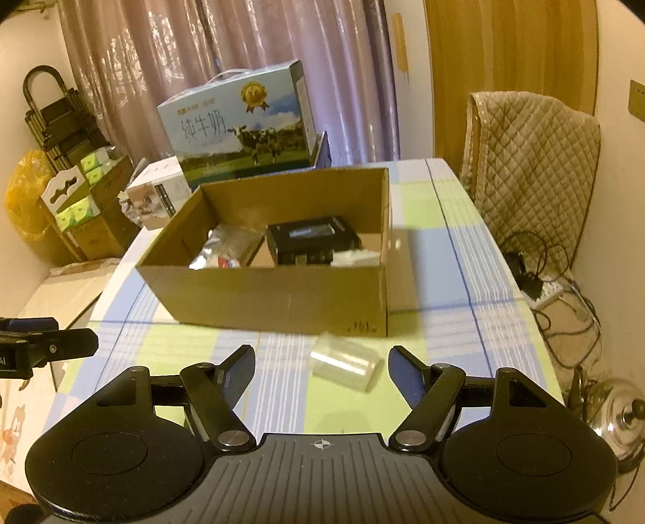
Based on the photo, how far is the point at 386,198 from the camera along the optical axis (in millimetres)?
358

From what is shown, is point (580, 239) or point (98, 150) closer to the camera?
point (580, 239)

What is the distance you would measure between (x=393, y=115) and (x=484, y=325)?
1.30 metres

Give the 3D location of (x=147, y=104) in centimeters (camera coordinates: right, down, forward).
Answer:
(-100.3, -100.9, 130.1)

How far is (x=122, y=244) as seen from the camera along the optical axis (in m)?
1.14

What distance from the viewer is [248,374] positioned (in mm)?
121

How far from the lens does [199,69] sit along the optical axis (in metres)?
1.19

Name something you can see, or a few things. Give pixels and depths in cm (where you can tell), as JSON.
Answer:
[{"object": "quilted cover", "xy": [532, 161], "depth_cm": 56.4}, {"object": "small clear plastic cup", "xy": [343, 363]}]

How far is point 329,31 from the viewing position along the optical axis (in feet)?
3.38

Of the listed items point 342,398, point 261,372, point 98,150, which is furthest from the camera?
point 98,150

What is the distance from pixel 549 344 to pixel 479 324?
46.3 cm

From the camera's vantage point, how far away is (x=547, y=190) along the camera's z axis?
603 millimetres

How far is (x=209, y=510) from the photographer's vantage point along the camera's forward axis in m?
0.04

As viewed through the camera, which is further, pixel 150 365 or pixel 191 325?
pixel 191 325

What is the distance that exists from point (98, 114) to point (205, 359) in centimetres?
201.5

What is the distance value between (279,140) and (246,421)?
45.3cm

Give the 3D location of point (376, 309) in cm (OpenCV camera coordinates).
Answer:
(6.0, 3.3, 32.6)

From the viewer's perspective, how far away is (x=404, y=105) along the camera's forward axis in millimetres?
1009
